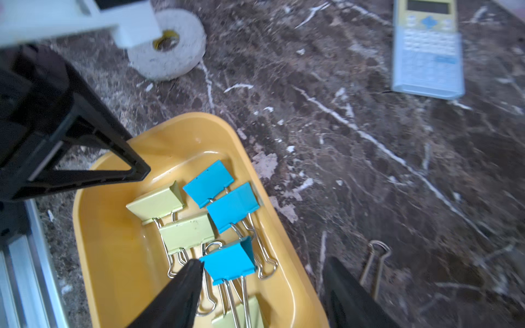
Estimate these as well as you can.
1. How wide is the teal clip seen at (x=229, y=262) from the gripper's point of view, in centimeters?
About 3.3 centimeters.
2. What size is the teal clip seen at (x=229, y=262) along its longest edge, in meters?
About 0.050 meters.
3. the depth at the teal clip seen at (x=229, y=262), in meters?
About 0.178 meters.
